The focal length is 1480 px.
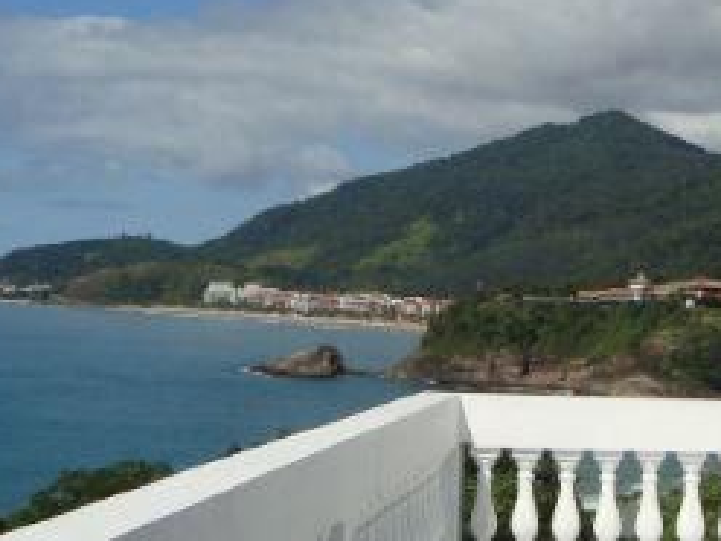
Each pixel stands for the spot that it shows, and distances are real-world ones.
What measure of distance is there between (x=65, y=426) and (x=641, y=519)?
5155 centimetres

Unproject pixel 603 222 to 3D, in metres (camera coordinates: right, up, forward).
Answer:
(12.28, 2.43, 74.35)

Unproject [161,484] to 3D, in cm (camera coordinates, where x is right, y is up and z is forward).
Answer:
(-37, -39, 276)

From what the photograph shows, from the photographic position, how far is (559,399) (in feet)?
18.0

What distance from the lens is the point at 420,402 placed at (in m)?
4.89

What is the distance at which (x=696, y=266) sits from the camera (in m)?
54.6

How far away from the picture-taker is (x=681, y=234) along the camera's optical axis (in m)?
59.9

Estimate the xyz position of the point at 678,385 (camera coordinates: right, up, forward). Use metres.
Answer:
(7.49, -2.70, 34.63)

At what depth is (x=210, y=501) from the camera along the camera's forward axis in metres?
2.53

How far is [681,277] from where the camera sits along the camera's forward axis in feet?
173

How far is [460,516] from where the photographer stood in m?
5.61

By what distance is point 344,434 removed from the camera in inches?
145

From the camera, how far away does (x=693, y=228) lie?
197ft
